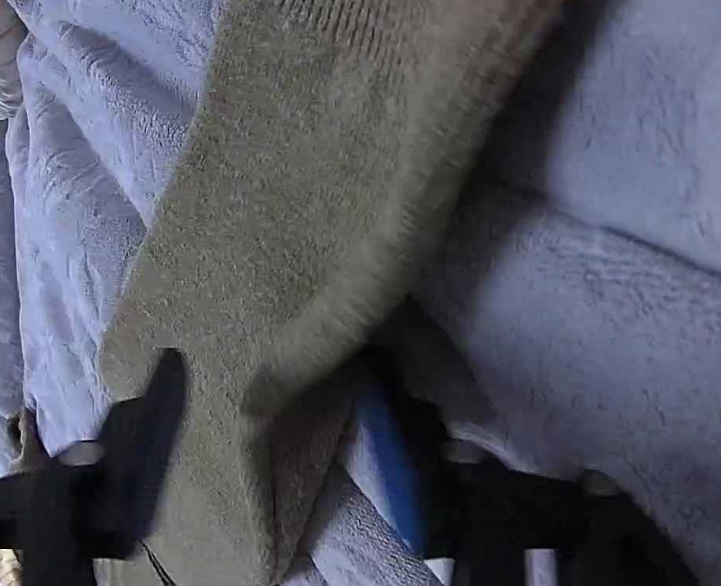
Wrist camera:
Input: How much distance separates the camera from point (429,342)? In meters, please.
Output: 0.119 meters
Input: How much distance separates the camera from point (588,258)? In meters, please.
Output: 0.085 meters
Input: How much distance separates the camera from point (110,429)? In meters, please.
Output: 0.081 meters
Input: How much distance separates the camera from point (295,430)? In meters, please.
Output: 0.132 meters
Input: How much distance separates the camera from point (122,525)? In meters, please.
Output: 0.062 meters
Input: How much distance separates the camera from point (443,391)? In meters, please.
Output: 0.118 meters
